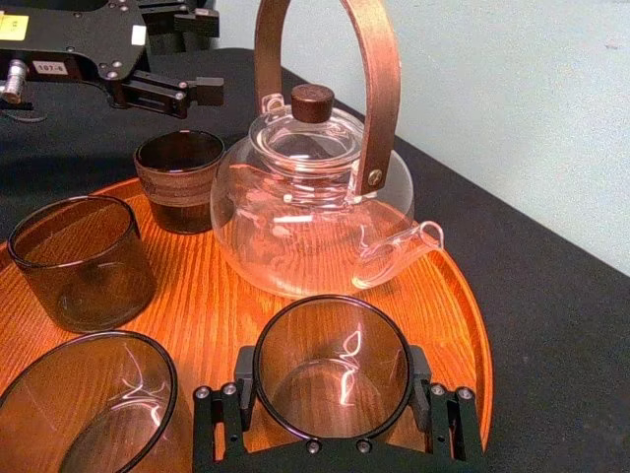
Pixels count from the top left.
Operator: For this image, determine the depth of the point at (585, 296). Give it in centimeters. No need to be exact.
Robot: 28 centimeters
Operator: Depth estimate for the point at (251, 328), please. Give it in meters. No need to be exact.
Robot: 0.24 meters
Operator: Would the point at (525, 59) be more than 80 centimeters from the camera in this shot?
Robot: no
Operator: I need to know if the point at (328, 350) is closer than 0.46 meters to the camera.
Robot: yes
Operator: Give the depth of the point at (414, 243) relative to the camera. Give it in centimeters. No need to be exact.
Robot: 20 centimeters
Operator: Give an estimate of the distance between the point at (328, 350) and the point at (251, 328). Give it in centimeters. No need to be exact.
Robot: 6 centimeters
